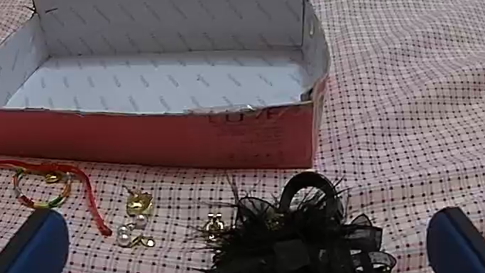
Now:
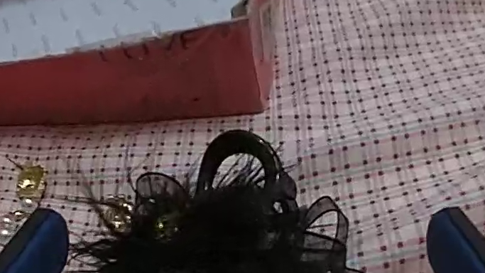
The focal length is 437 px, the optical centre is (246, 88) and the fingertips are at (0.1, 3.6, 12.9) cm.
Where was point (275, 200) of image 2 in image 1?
[332, 215]
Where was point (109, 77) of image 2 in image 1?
[208, 134]
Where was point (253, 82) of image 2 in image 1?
[310, 147]
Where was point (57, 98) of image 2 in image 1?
[156, 146]
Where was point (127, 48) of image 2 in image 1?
[228, 114]
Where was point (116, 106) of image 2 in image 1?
[209, 156]
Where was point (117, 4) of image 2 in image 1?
[191, 79]
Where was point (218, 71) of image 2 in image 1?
[288, 137]
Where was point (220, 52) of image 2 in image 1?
[291, 124]
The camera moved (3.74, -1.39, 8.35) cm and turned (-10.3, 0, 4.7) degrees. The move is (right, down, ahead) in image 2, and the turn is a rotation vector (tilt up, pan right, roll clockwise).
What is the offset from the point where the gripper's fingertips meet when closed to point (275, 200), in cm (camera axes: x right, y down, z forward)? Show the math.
Same point in image 1: (332, 215)
Lens distortion: small
With the camera's turn undone = (332, 215) rotated by (10.3, 0, -4.7) degrees = (336, 126)
Disparity in y = 126 − 200 = -74 px
Pixels from centre = 126 − 88 = 38 px
Depth = (focal length × move down − pixels from centre × move ahead) / disparity = (437 × (-1.39) − 38 × 8.35) / (-74) = (-607.43 − 317.3) / (-74) = -924.73 / (-74) = 12.5 cm
Right of the camera = (x − centre x) × depth / focal length = (275 − 246) × 12.5 / 437 = 0.8 cm
Down from the camera = (y − centre y) × depth / focal length = (200 − 88) × 12.5 / 437 = 3.2 cm
Offset = (right, down, depth) − fingertips = (0.8, 3.2, 12.5) − (0.1, 3.6, 12.9) = (0.7, -0.4, -0.4) cm
Is that point where the fingertips would close? yes
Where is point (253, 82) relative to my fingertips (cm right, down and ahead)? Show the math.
Same point in image 1: (310, 147)
Lens distortion: small
With the camera's turn undone = (310, 147) rotated by (10.3, 0, -4.7) degrees = (311, 63)
Disparity in x = 311 − 253 = 58 px
Pixels from centre = 311 − 246 = 65 px
Depth = (focal length × move right − pixels from centre × move ahead) / disparity = (437 × 3.74 − 65 × 8.35) / 58 = (1634.38 − 542.75) / 58 = 1091.63 / 58 = 18.8 cm
Right of the camera = (x − centre x) × depth / focal length = (253 − 246) × 18.8 / 437 = 0.3 cm
Down from the camera = (y − centre y) × depth / focal length = (82 − 88) × 18.8 / 437 = -0.3 cm
Offset = (right, down, depth) − fingertips = (0.3, -0.3, 18.8) − (0.1, 3.6, 12.9) = (0.2, -3.9, 5.9) cm
Is that point where the fingertips would close? no
